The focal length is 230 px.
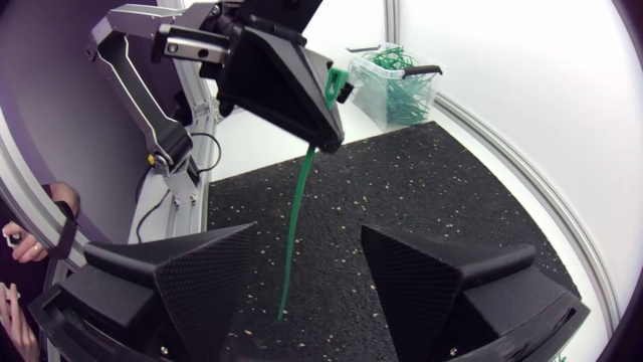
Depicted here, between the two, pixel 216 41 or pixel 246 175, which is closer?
pixel 216 41

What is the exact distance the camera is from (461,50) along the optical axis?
0.479m

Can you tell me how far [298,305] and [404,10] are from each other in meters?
0.903

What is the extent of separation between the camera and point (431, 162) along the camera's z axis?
439mm

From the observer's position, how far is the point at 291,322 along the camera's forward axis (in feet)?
0.832

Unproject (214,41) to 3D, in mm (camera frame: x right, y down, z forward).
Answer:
(-61, -80, 117)

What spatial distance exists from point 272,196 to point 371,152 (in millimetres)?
229

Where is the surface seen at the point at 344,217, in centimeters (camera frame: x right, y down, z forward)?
(5.3, 8.0, 37.1)

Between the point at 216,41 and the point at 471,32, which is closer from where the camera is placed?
the point at 216,41

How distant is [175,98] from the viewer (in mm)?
1032

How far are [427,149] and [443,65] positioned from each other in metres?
0.216

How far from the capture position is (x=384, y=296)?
0.085 meters

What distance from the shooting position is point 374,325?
0.237 m

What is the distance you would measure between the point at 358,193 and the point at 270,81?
1.038 ft

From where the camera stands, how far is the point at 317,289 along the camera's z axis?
28.7 cm

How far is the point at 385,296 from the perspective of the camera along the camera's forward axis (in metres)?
0.084

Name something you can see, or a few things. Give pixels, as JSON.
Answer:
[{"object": "transparent bin", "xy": [395, 85]}]

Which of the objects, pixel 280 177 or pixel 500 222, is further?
pixel 280 177
